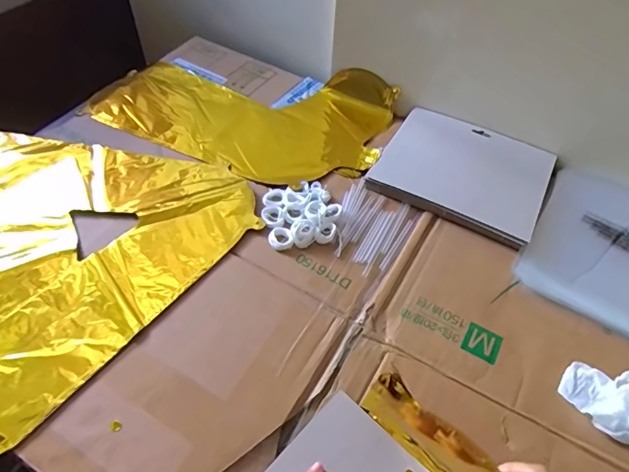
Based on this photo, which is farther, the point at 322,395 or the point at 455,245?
the point at 455,245

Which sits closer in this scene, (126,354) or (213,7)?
(126,354)

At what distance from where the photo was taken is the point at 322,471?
375 mm

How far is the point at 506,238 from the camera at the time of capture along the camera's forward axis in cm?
53.0

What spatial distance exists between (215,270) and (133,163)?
19.6 cm

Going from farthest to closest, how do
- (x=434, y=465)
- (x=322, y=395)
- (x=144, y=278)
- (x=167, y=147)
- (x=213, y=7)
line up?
(x=213, y=7)
(x=167, y=147)
(x=144, y=278)
(x=322, y=395)
(x=434, y=465)

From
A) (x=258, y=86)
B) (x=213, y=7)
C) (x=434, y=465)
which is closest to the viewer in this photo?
(x=434, y=465)

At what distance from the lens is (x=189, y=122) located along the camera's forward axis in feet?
2.11

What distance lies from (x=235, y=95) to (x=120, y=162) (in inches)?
7.86

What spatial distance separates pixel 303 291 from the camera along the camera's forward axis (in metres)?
0.48

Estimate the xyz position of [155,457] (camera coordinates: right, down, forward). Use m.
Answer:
(-0.130, 0.181, 0.385)

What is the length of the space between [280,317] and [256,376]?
0.205 ft

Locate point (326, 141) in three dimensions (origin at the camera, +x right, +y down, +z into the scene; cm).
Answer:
(1.6, -12.7, 63.3)

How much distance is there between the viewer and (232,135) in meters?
0.62

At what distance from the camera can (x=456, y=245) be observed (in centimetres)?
52.9

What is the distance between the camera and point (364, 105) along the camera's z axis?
0.68m

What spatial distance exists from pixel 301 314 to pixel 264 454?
0.13 meters

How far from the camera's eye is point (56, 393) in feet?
1.33

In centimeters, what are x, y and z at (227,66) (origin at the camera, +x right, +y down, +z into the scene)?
(-13.6, -26.6, 73.6)

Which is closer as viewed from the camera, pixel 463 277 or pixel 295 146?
pixel 463 277

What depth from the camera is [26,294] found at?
462 mm

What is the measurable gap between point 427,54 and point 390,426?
1.629 feet

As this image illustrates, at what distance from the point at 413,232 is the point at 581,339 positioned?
0.650ft
